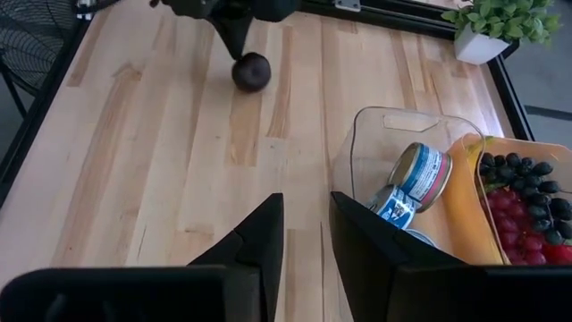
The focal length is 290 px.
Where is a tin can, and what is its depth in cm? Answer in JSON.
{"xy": [420, 174], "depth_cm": 33.8}
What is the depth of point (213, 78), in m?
0.44
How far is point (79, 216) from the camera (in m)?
0.33
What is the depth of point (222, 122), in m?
0.41
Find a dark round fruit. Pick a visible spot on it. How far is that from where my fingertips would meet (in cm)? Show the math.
Where the fingertips would meet: pixel (312, 209), depth ~ 10.9 cm
Dark round fruit: pixel (251, 68), depth ~ 41.1 cm
Forward = object depth - fingertip depth = 41.1 - 10.9 = 30.2 cm
Right of the fingertips ~ -5.7 cm
Down from the fingertips ~ -14.8 cm
Total distance = sqrt(forward**2 + right**2 + down**2) = sqrt(30.2**2 + (-5.7)**2 + (-14.8)**2) = 34.1 cm
